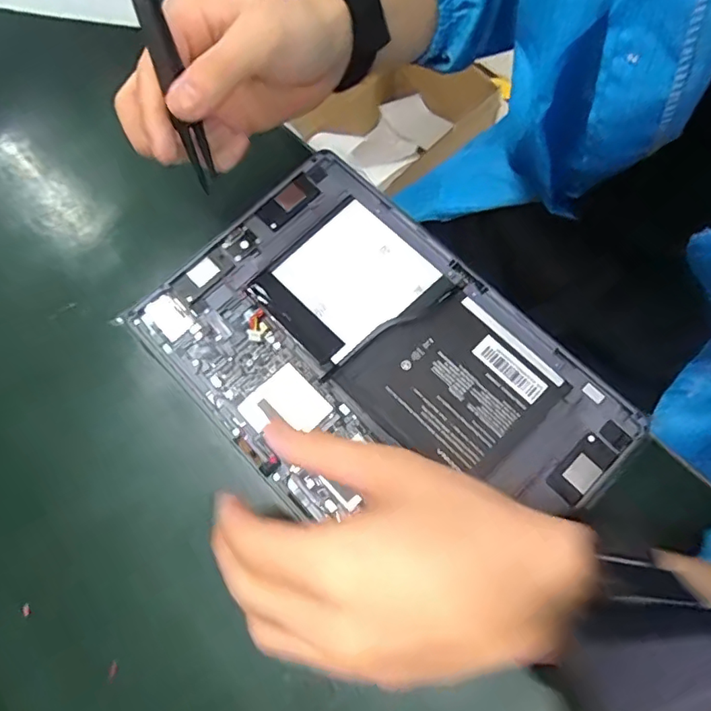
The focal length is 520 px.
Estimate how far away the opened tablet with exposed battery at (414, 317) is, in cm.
29.9
